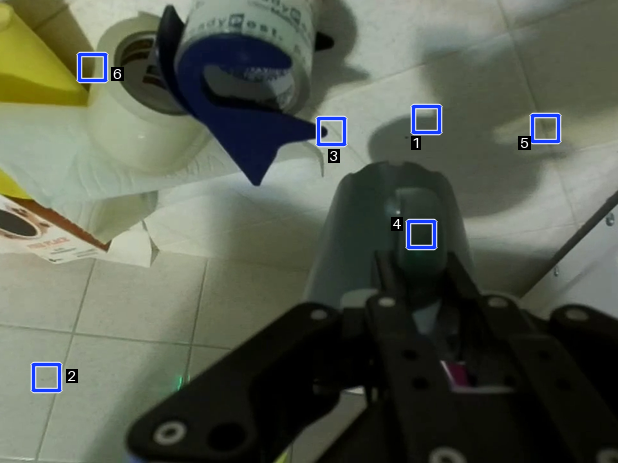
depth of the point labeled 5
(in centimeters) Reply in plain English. The camera depth at the point labeled 5 is 26.6 cm.
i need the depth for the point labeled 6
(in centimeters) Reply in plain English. The z-distance from the camera to the point labeled 6 is 25.7 cm.
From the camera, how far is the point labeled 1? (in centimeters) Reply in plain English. The depth of the point labeled 1 is 27.0 cm.
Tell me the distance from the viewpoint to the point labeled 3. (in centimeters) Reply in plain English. Looking through the camera, the point labeled 3 is about 28.7 cm away.
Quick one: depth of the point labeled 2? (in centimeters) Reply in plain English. The point labeled 2 is at a depth of 43.6 cm.
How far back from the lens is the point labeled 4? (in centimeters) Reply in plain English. The distance from the camera to the point labeled 4 is 14.8 cm.
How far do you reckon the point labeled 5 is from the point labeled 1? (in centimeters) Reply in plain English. Taking depth into account, the point labeled 5 and the point labeled 1 are 6.8 cm apart.
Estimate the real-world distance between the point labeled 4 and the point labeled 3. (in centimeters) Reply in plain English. Going straight from the point labeled 4 to the point labeled 3 covers 15.4 cm.
